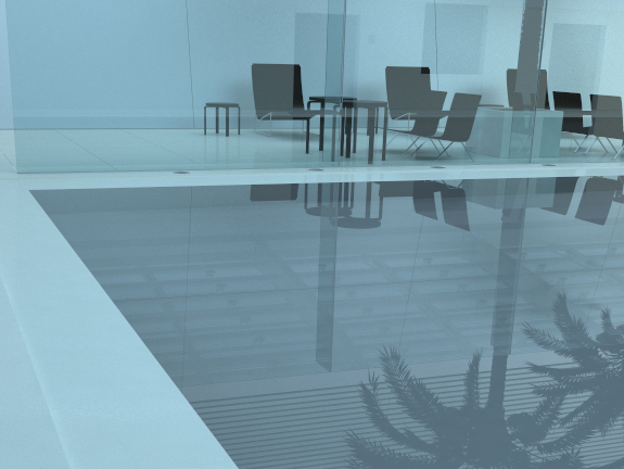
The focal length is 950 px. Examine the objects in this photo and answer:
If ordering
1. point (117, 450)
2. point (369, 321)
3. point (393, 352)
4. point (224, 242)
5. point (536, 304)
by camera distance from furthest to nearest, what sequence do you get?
point (224, 242) > point (536, 304) > point (369, 321) > point (393, 352) > point (117, 450)

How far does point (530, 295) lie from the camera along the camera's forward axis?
237 inches

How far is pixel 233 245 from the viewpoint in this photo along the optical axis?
733 cm

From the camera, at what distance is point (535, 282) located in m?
6.40

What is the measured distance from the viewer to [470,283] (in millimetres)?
6307

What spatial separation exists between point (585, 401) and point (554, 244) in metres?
3.75

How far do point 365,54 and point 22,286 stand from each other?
7207 mm

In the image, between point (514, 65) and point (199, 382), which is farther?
point (514, 65)

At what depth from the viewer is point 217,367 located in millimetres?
4441

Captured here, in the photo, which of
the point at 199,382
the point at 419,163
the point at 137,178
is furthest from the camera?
the point at 419,163

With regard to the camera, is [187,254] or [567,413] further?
[187,254]

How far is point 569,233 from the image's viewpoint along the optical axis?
8272 mm

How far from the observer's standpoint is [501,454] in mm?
3529

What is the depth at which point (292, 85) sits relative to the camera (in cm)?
1182

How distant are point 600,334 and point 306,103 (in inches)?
285

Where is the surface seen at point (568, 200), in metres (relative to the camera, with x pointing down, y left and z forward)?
(-0.34, -2.71, 10.27)

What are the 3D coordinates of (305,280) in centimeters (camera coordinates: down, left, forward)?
(31, 4, 626)

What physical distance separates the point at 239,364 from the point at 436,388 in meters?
0.95

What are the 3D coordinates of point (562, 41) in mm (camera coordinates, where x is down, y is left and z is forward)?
(-2499, -3310, 13118)

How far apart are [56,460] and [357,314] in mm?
2540

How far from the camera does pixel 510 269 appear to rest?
6777 millimetres

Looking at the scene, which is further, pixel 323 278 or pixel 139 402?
pixel 323 278

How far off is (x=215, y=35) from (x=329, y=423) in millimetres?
8255
